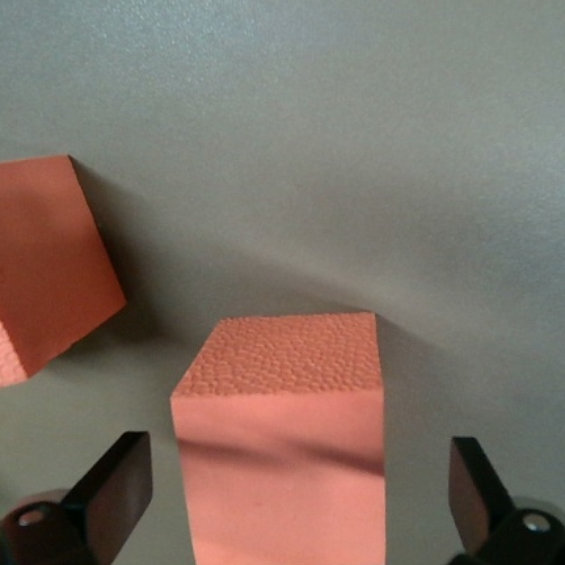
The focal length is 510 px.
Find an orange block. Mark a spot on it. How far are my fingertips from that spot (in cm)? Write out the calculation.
Where the fingertips would meet: pixel (301, 462), depth ~ 16.4 cm
Orange block: pixel (283, 442), depth ~ 14.2 cm
Forward = object depth - fingertip depth = 14.2 - 16.4 = -2.2 cm
Right of the fingertips ~ -0.3 cm
Down from the fingertips ~ -1.4 cm
Distance = sqrt(forward**2 + right**2 + down**2) = sqrt((-2.2)**2 + (-0.3)**2 + (-1.4)**2) = 2.6 cm
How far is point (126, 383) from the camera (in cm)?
20.7
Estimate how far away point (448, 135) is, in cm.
17.6
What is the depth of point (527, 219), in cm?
18.2
